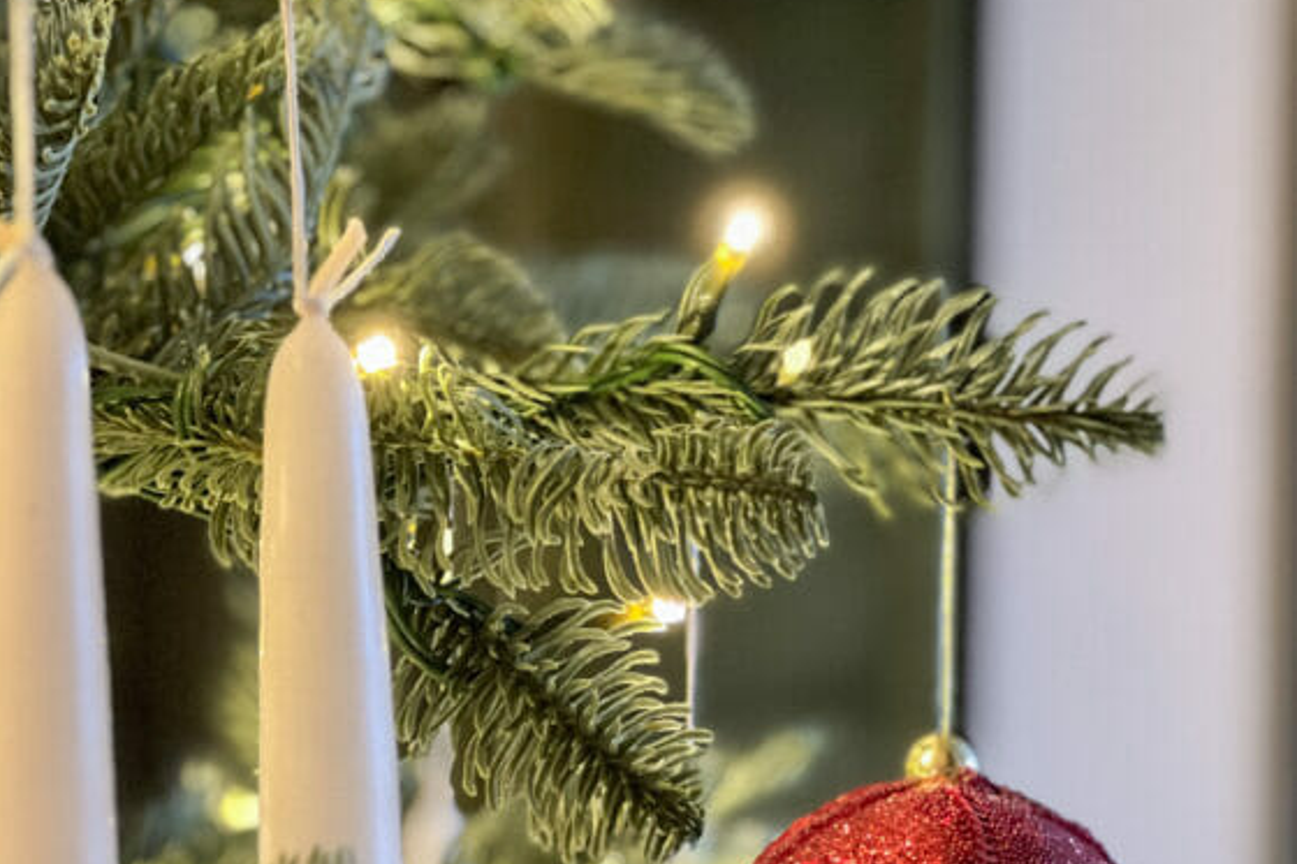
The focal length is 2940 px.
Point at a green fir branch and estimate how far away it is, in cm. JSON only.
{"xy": [584, 489], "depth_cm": 50.2}
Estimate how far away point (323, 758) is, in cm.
44.5
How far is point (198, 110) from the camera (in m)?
0.569
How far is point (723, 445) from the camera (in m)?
0.511
